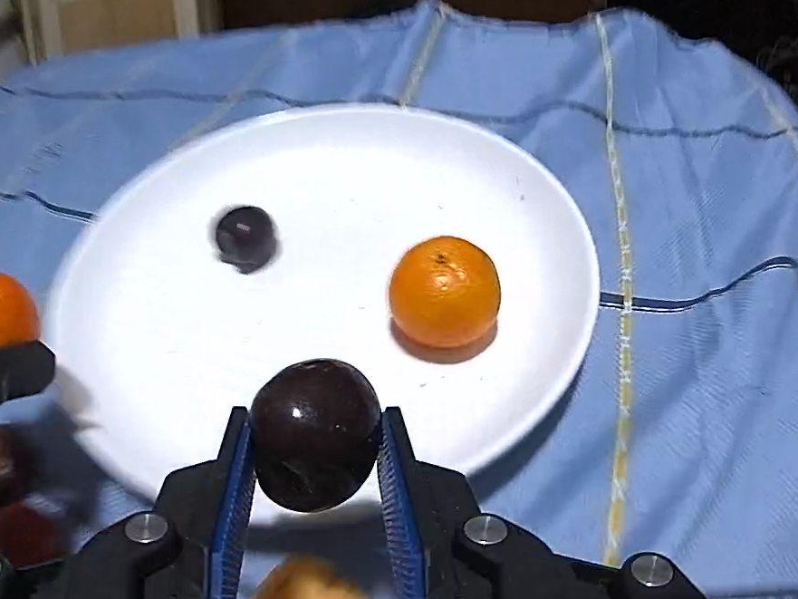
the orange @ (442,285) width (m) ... 0.046
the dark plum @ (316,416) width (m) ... 0.027
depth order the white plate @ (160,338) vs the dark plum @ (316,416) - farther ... white plate
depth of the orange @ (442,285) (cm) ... 21.6
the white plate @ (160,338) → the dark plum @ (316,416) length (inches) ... 7.1
